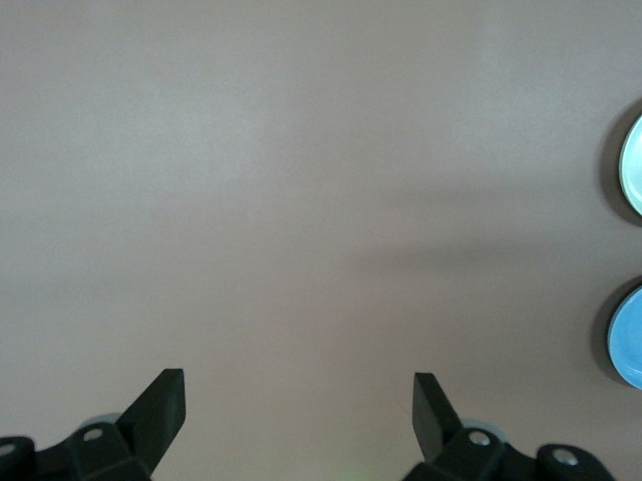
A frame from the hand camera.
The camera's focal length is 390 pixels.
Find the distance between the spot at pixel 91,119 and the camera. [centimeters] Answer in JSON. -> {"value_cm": 53.7}
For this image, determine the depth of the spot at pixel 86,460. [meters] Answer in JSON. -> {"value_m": 0.094}
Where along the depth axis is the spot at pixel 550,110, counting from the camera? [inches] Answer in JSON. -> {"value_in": 21.2}
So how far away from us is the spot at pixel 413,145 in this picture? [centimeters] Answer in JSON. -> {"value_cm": 54.7}
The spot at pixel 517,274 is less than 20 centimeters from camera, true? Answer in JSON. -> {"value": false}
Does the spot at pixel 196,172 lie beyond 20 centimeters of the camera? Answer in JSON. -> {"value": true}
